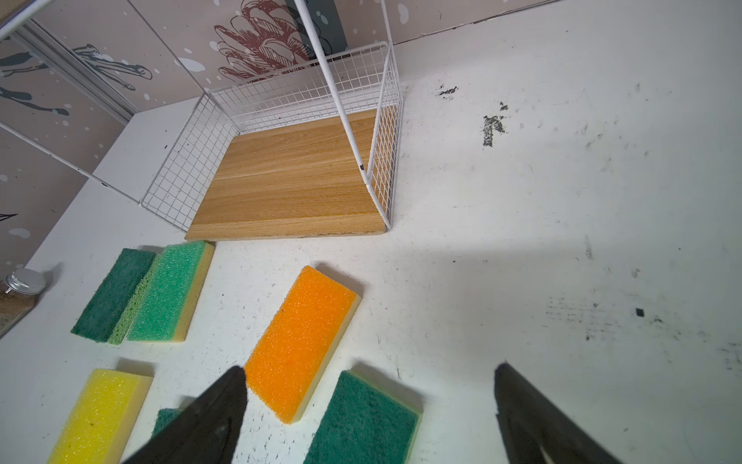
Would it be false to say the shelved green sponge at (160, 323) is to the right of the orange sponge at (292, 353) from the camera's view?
yes
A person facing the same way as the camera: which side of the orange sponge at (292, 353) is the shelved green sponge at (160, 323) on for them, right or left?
left
